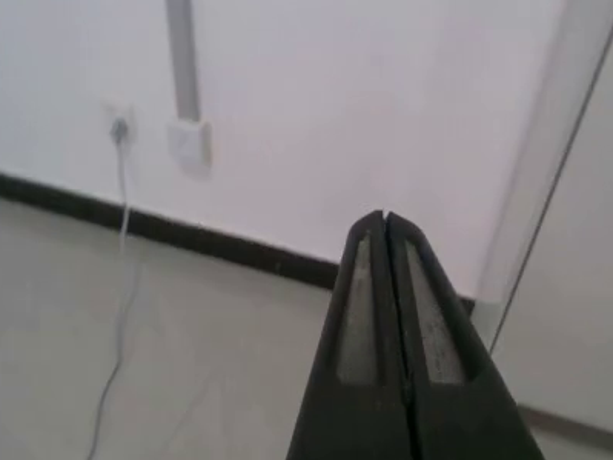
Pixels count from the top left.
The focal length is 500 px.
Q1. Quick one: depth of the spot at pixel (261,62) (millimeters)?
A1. 658

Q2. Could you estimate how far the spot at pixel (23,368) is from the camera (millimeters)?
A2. 717

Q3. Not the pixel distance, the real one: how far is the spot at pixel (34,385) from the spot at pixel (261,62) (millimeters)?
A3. 533

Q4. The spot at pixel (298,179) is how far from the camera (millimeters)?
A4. 733

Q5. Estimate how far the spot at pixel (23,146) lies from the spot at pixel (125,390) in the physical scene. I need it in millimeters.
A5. 465

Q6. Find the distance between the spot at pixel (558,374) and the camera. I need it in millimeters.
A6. 503

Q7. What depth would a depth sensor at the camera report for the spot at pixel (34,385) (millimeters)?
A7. 696

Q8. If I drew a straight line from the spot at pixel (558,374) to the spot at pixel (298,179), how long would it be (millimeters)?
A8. 426

